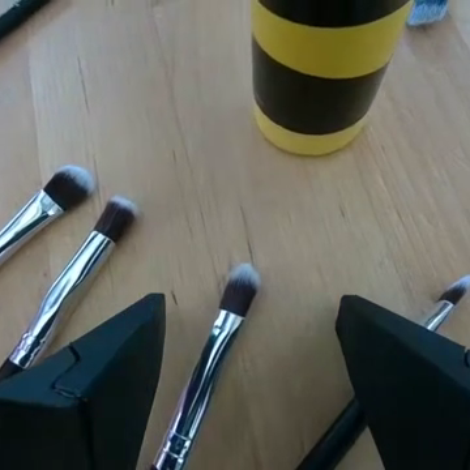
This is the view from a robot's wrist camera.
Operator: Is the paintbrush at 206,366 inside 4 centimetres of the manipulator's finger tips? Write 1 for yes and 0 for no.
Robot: 1
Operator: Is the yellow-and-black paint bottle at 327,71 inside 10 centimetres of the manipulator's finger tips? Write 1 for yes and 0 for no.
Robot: 1
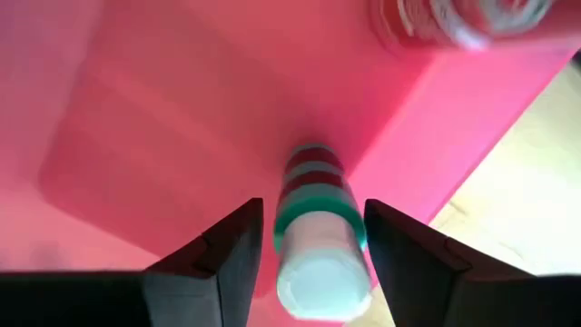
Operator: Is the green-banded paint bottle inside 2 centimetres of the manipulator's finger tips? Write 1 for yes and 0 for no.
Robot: 0
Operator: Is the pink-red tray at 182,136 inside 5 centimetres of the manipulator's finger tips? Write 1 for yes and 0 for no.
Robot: 0
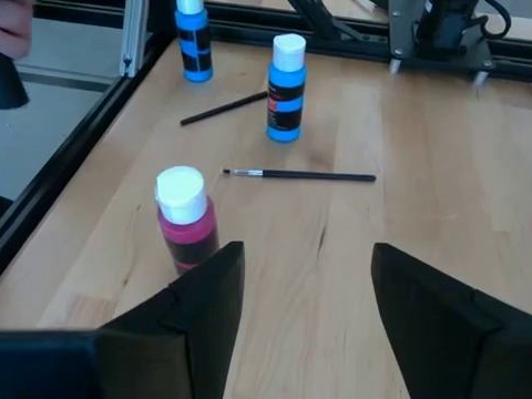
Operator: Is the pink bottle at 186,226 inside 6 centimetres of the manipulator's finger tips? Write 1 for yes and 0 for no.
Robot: 0
